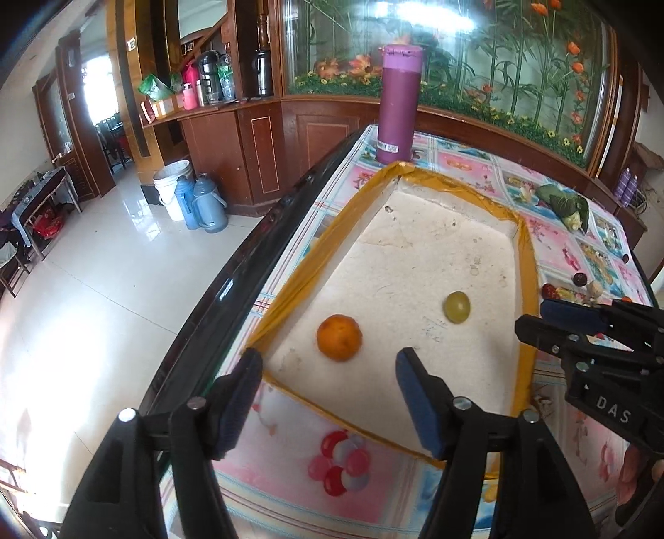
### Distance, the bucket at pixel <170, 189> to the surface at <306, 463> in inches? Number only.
68.8

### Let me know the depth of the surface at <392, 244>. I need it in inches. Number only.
10.1

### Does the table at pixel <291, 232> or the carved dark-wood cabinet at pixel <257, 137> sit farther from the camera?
carved dark-wood cabinet

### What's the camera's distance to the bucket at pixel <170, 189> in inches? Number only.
53.1

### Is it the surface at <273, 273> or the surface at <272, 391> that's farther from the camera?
surface at <273, 273>

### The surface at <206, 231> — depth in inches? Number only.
58.6

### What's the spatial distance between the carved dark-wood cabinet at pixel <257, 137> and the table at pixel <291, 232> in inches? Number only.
48.0

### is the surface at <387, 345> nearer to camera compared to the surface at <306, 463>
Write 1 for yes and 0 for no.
0

